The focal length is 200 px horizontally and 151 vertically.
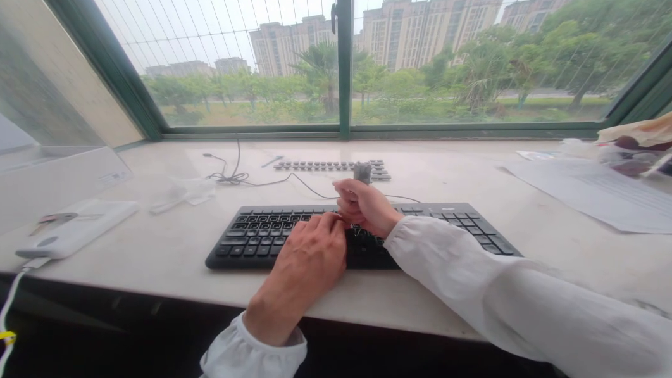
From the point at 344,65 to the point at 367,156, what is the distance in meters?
0.395

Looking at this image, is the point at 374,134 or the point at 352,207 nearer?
the point at 352,207

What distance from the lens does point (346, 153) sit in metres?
0.668

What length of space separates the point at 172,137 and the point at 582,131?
70.15 inches

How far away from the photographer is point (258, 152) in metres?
0.727

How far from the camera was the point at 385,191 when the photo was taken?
45.5 cm

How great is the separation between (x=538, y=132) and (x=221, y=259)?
1133mm

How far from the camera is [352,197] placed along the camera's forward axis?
27.5 cm

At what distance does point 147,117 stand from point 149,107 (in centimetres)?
6.2

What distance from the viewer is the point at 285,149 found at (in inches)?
29.01

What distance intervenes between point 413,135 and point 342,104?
0.339m

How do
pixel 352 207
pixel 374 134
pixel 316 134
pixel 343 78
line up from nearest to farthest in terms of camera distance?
pixel 352 207 → pixel 343 78 → pixel 374 134 → pixel 316 134

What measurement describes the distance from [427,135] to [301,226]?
763 millimetres

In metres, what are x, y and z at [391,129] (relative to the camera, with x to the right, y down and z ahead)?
(0.224, -0.321, 0.785)

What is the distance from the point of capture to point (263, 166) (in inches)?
23.16

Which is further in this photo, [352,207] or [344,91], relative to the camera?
[344,91]

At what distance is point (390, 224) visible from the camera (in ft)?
0.822

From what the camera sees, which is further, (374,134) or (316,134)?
(316,134)

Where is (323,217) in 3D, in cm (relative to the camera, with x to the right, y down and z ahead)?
(-1.7, 5.2, 27.8)

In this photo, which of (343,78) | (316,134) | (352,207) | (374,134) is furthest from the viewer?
(316,134)

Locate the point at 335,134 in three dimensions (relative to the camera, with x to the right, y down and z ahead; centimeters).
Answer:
(-0.1, -33.3, 88.6)

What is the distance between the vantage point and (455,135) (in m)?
0.791

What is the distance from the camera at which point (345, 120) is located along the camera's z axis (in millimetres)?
727
